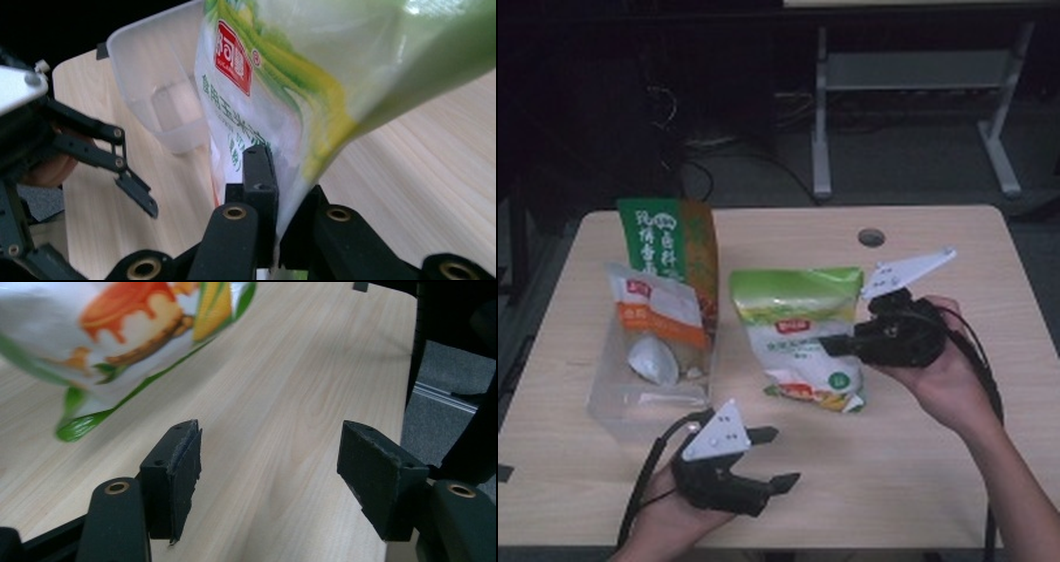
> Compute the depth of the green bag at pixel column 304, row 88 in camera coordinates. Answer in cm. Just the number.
7.9
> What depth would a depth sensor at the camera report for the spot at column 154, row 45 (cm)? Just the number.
35.6
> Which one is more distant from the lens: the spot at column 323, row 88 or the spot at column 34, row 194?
spot at column 34, row 194
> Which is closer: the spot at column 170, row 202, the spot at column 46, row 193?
spot at column 170, row 202
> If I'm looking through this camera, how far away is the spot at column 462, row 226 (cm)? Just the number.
24.3
